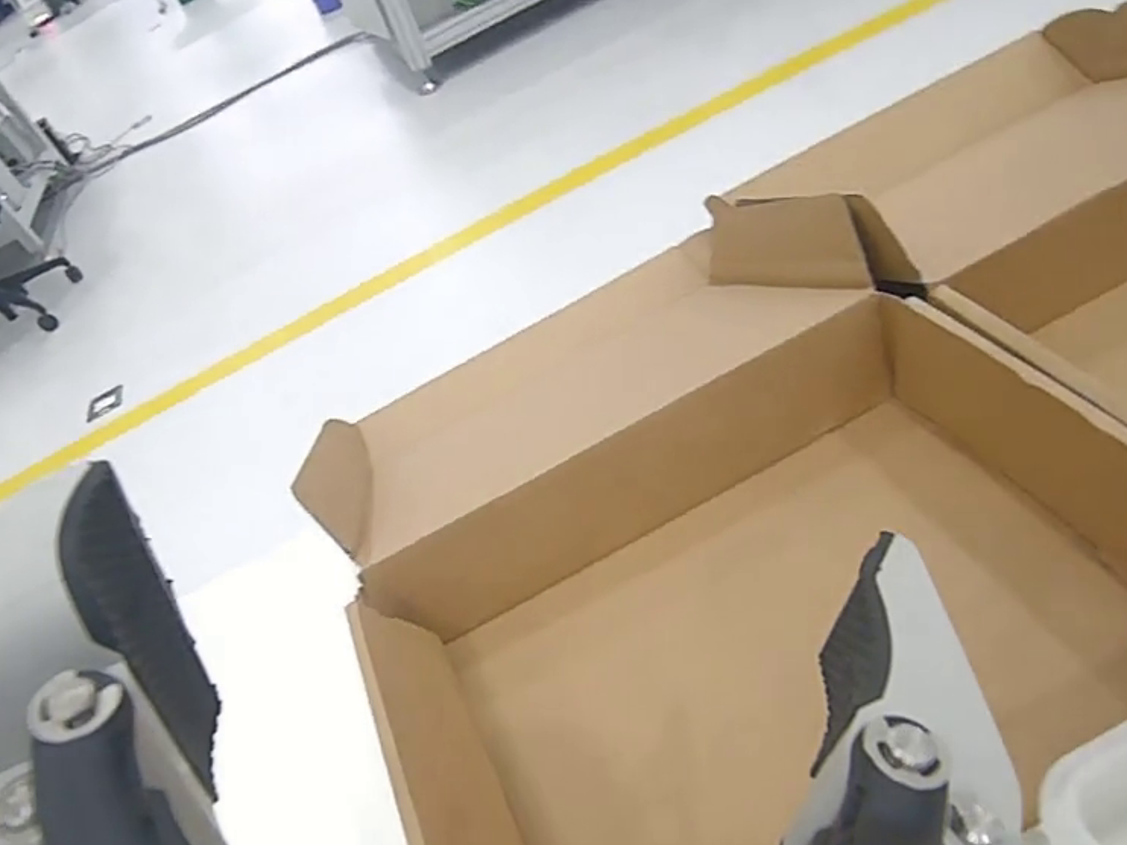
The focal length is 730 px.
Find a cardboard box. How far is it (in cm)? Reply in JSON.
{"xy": [608, 541], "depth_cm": 40.1}
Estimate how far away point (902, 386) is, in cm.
38.7
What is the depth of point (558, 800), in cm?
32.9
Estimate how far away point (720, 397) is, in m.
0.38
